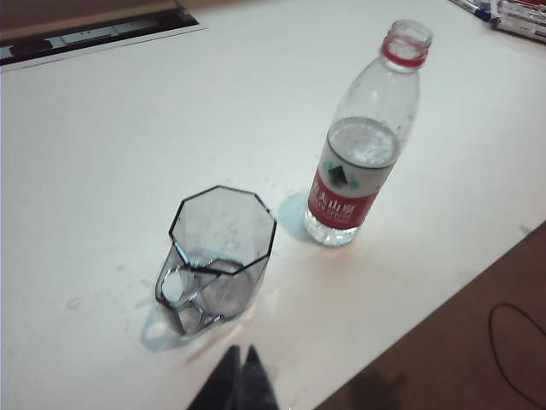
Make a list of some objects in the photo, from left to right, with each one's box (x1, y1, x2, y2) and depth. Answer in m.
- clear octagonal cup: [155, 185, 276, 336]; 0.373 m
- clear plastic water bottle: [304, 20, 432, 246]; 0.312 m
- marker pen: [491, 17, 546, 43]; 0.789 m

